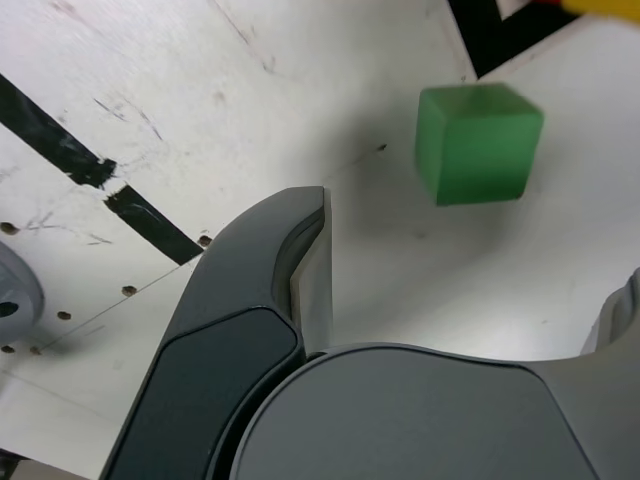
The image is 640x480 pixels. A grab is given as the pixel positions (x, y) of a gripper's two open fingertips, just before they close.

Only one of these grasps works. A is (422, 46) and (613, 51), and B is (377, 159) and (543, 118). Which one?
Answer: B

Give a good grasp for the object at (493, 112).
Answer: [[374, 102], [553, 105]]

